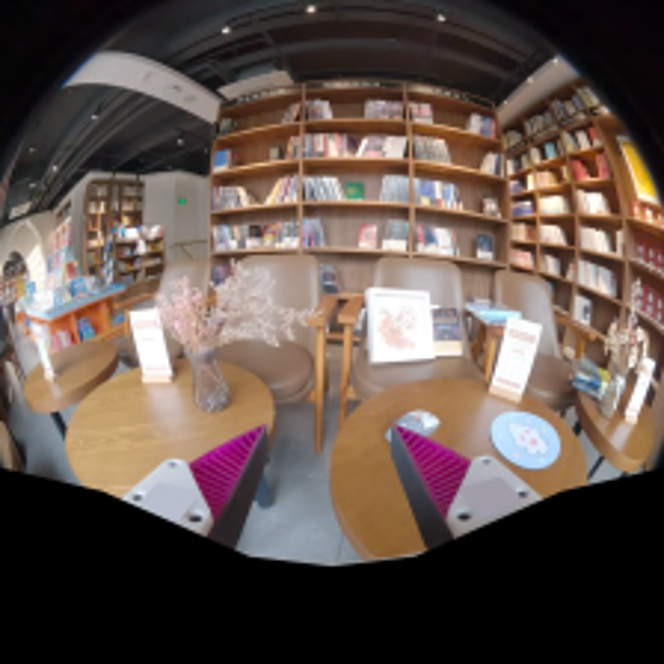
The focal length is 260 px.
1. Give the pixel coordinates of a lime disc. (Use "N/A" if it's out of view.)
N/A
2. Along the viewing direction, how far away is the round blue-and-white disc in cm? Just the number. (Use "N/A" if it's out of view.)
40.3
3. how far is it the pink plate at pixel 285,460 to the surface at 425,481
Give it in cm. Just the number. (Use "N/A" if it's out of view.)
N/A
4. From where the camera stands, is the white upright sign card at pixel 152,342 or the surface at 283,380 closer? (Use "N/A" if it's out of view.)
white upright sign card at pixel 152,342
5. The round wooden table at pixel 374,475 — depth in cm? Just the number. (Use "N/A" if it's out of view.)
38.0
